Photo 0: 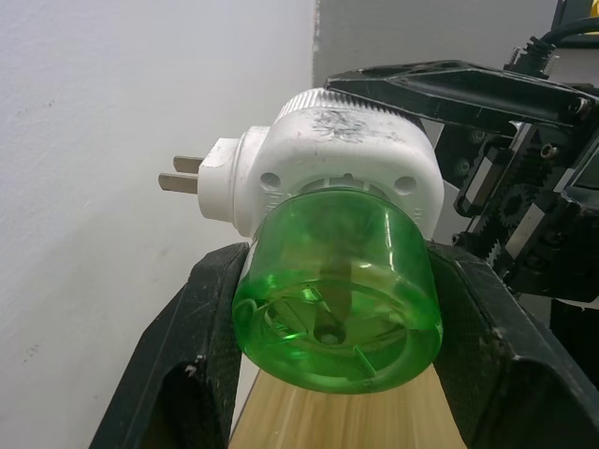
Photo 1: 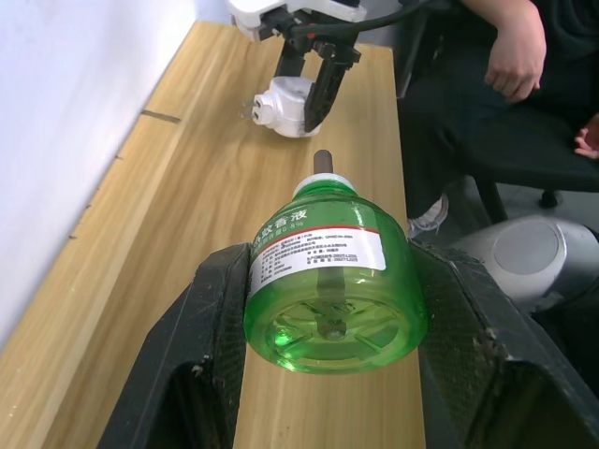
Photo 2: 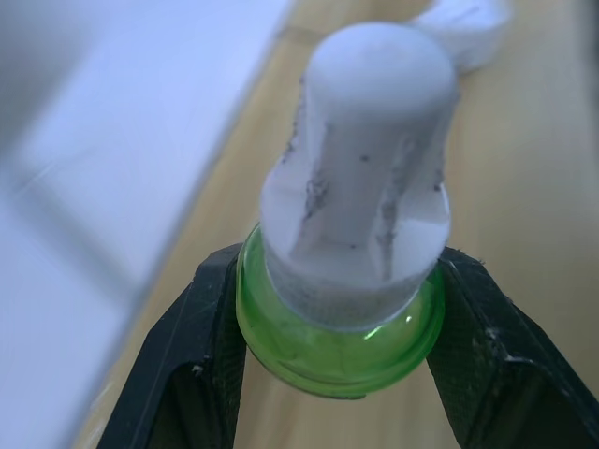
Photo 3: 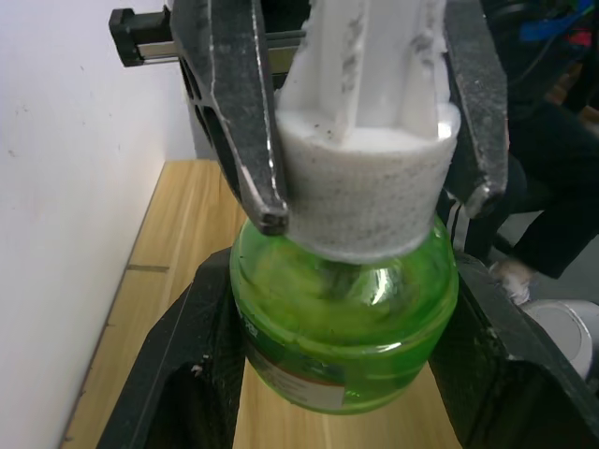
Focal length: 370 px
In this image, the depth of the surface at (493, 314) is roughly 6.2cm.
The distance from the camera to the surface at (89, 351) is 31.3cm.
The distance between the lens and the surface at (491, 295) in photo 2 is 6.6cm.
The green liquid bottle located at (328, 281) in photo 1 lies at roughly 7.3cm from the camera.
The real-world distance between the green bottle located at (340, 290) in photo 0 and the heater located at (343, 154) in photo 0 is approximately 3.2cm.
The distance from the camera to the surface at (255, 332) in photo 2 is 6.7cm.
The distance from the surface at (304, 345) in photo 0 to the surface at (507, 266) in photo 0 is 7.7cm.
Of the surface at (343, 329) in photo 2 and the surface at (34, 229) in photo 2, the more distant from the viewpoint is the surface at (34, 229) in photo 2.
